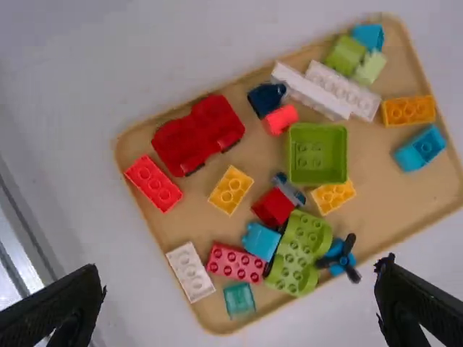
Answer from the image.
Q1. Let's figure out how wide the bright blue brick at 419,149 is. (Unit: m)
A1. ~0.036 m

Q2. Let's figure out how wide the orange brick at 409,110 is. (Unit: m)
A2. ~0.035 m

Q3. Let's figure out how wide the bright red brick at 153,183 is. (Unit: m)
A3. ~0.032 m

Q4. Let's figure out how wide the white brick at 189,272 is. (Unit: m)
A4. ~0.033 m

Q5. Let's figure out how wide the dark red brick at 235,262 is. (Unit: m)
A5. ~0.035 m

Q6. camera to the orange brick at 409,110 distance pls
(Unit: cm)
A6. ~33.4 cm

